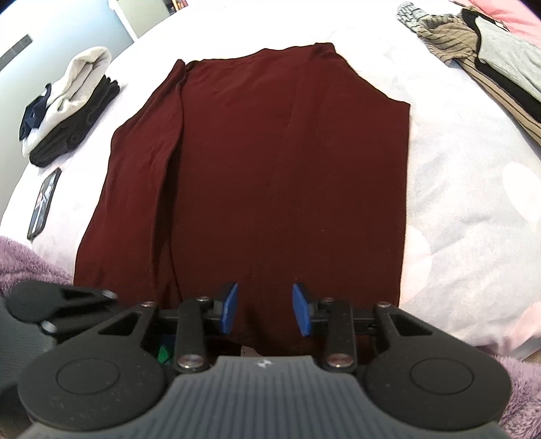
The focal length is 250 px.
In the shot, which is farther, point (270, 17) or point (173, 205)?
point (270, 17)

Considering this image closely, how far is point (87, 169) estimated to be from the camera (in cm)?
35.5

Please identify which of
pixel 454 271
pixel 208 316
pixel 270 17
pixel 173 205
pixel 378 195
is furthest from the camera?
pixel 270 17

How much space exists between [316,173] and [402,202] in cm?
7.9

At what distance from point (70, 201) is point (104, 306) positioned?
0.961 ft

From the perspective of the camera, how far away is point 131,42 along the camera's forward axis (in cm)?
152.9

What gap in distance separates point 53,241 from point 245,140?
0.35m

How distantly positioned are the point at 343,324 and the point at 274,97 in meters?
0.28

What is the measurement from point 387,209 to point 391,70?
0.798ft

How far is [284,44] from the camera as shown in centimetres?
37.6

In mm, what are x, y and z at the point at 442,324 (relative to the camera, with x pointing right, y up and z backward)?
(128, -71, -143)

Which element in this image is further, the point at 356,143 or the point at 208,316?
the point at 356,143

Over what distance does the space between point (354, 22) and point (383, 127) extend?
39.2 centimetres

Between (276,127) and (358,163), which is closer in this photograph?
(358,163)

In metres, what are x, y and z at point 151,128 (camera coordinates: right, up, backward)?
(-0.169, 0.144, -0.323)

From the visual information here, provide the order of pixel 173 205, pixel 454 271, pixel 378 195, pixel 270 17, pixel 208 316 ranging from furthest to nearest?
pixel 270 17 → pixel 173 205 → pixel 378 195 → pixel 454 271 → pixel 208 316

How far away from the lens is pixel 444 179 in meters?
0.19

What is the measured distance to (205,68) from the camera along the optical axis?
371mm

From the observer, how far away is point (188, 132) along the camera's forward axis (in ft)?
0.96

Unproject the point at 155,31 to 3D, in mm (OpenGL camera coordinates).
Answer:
(-566, 992, -900)

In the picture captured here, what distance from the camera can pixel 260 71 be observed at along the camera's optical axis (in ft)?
1.06

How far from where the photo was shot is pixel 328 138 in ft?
0.76

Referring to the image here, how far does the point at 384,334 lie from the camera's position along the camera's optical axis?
0.225 feet
